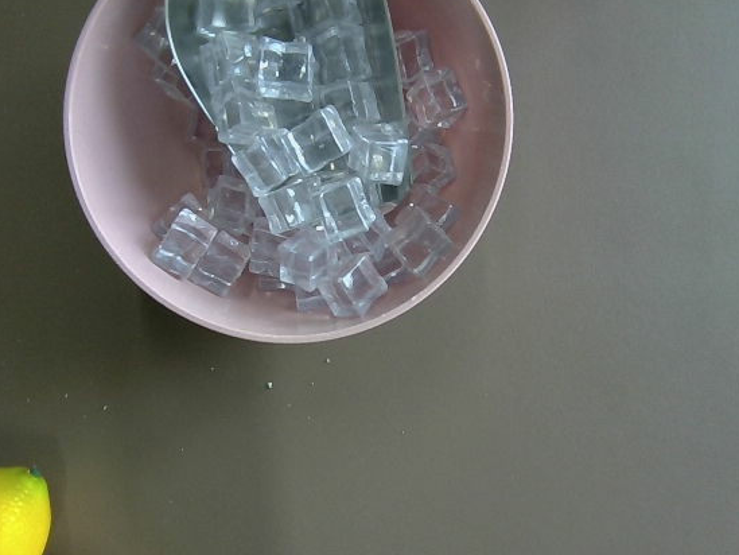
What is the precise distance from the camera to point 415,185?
320 millimetres

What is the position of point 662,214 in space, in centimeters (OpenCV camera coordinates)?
(17.7, -3.8, 37.8)

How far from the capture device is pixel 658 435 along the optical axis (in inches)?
14.78

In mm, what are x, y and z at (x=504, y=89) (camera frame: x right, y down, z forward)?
(60, -84, 279)

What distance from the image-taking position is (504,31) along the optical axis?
14.91 inches

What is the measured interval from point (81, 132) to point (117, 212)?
0.039 meters

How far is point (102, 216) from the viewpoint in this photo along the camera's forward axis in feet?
0.922

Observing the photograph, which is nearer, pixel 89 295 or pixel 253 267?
pixel 253 267

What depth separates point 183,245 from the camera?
0.303 meters

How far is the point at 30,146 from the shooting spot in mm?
371

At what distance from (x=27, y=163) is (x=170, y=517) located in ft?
0.749

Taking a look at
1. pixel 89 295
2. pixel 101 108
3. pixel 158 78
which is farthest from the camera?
pixel 89 295

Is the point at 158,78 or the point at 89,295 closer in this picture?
the point at 158,78

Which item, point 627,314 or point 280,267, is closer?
point 280,267

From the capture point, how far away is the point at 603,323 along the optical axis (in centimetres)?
37.6

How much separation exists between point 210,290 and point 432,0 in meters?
0.178

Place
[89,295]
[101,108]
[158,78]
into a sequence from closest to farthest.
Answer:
1. [101,108]
2. [158,78]
3. [89,295]

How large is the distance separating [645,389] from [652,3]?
234 mm

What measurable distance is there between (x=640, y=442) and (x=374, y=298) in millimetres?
199

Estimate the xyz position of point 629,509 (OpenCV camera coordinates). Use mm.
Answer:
(156, 139, 374)

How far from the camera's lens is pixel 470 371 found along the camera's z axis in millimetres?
374

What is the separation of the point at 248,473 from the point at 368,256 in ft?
0.534

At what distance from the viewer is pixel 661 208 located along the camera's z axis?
0.379 m
